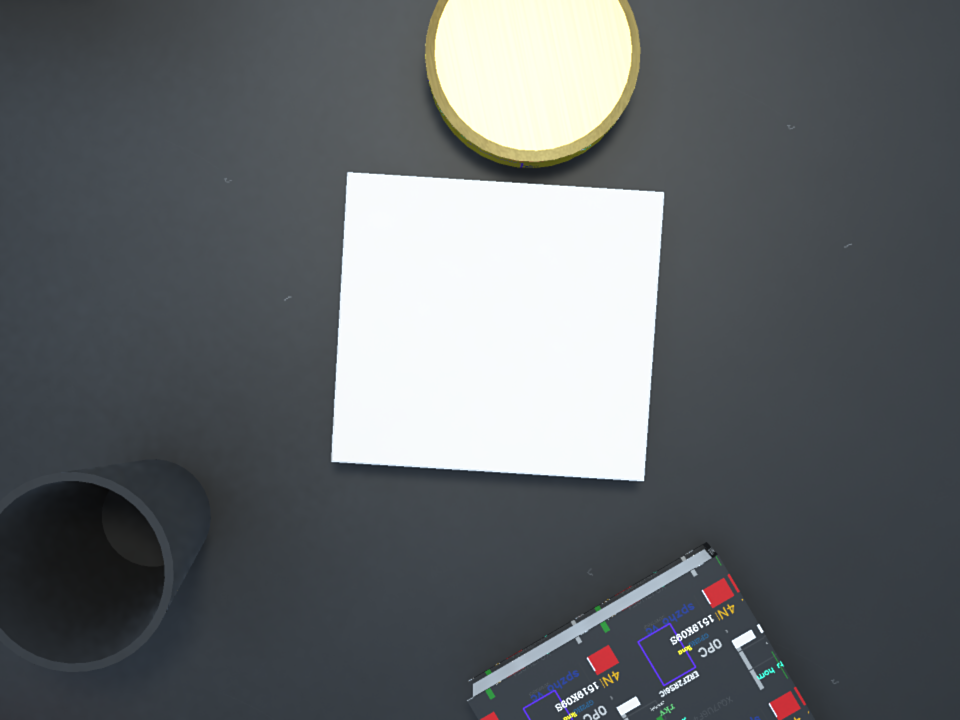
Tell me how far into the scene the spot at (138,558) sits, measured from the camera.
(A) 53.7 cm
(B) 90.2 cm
(A) 53.7 cm
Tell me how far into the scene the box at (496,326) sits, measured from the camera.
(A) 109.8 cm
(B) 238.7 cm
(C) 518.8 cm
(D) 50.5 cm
(D) 50.5 cm
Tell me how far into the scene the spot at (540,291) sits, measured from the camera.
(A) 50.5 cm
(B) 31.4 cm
(A) 50.5 cm
